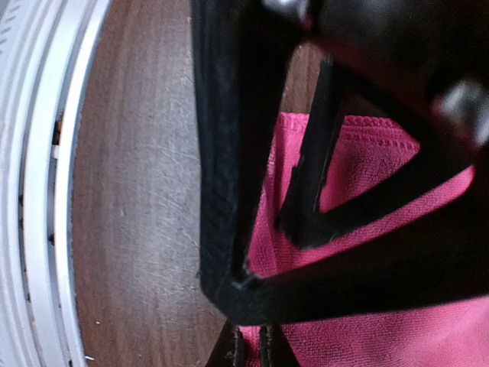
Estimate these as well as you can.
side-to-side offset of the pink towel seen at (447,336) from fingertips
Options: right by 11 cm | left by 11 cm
right by 11 cm
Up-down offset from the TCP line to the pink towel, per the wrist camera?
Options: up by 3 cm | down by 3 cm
down by 3 cm
